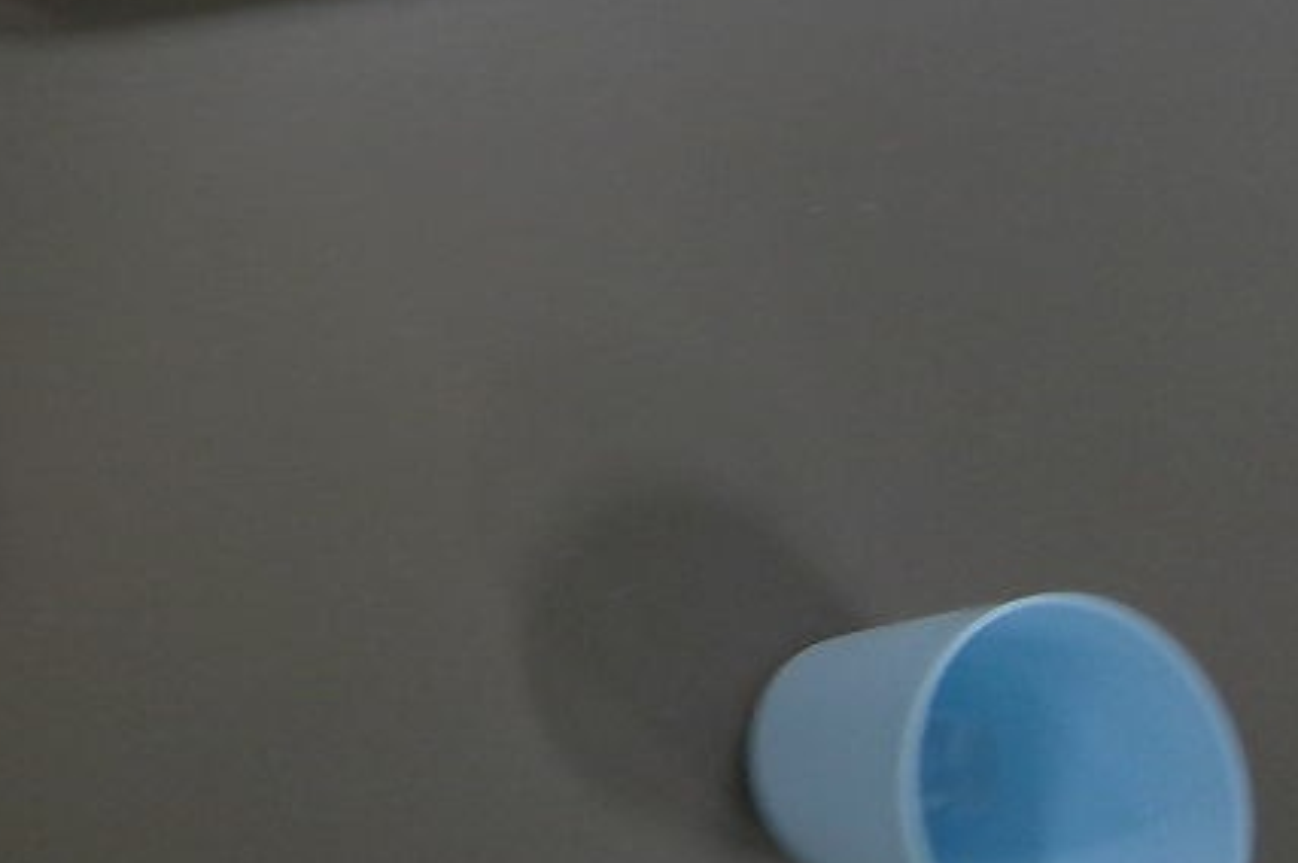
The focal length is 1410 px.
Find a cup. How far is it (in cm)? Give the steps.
Location: (1016, 773)
Edge pixels: (749, 770), (1244, 770)
Span in the image = 1244 - 749 = 495 px
Real span ≈ 10.5 cm
Depth = focal length · real span / span in the image = 1410 · 10.5 / 495 = 29.9 cm
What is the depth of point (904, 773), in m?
0.267
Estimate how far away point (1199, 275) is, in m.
0.399
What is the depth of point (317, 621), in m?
0.335
